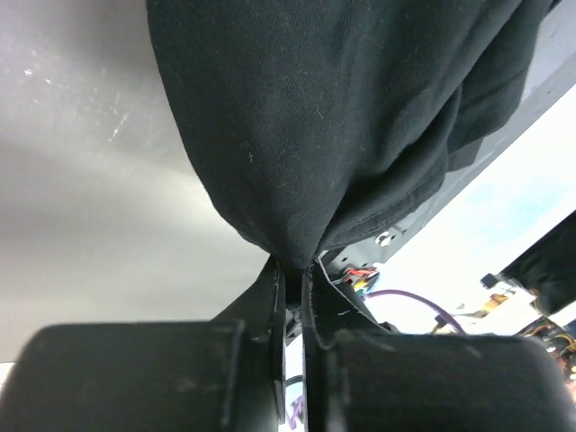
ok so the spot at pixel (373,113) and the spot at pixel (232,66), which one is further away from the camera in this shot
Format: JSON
{"value": "spot at pixel (373,113)"}

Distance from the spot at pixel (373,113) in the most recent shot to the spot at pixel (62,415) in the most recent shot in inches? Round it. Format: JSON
{"value_in": 7}

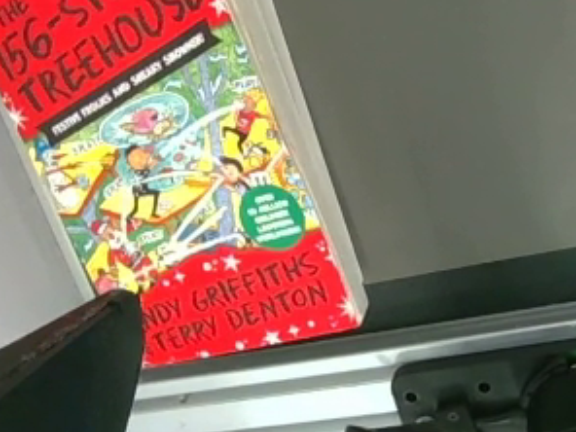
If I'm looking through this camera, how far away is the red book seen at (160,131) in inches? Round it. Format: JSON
{"value_in": 14}

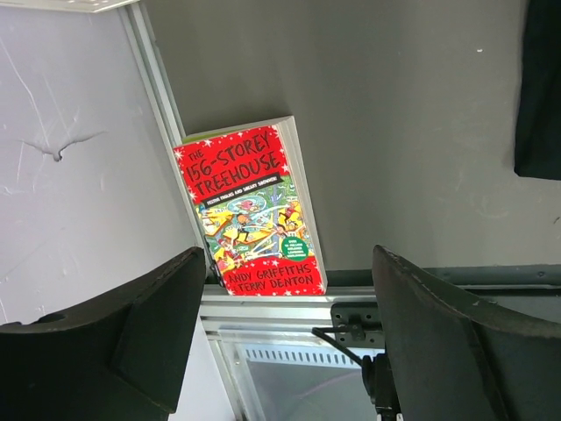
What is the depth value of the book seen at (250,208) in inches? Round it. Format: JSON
{"value_in": 15}

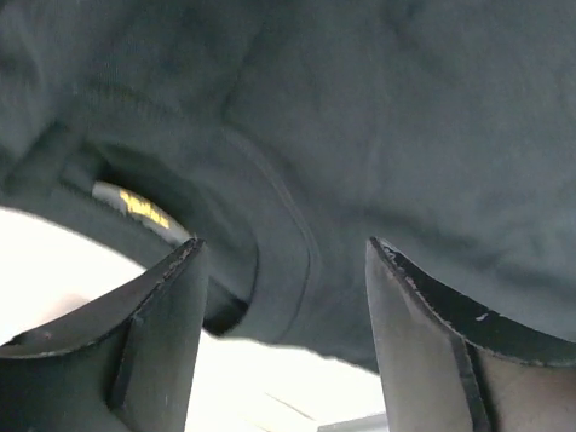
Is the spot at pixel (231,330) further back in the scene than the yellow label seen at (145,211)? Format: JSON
{"value": true}

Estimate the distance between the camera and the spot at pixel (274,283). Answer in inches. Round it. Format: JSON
{"value_in": 10}

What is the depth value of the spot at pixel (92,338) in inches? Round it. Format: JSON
{"value_in": 3}

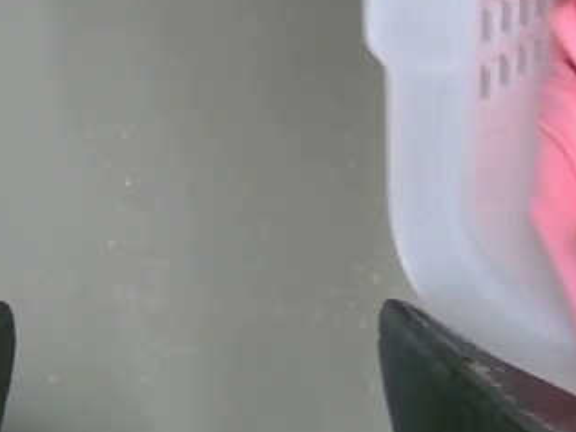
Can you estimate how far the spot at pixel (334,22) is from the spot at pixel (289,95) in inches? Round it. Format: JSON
{"value_in": 1}

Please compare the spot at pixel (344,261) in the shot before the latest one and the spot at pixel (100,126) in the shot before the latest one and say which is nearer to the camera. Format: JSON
{"value": "spot at pixel (100,126) in the shot before the latest one"}

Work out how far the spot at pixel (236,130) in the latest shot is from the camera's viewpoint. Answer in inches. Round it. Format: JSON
{"value_in": 10}

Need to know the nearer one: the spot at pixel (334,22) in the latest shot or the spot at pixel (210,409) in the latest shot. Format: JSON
{"value": "spot at pixel (334,22) in the latest shot"}

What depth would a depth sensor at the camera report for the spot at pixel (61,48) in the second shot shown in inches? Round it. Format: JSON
{"value_in": 14}

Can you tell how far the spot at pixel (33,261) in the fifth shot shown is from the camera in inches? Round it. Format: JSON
{"value_in": 11}

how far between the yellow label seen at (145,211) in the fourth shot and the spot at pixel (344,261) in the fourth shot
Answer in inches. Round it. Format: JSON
{"value_in": 4}

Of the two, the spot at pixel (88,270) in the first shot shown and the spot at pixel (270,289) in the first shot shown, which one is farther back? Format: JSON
{"value": "spot at pixel (88,270) in the first shot shown"}

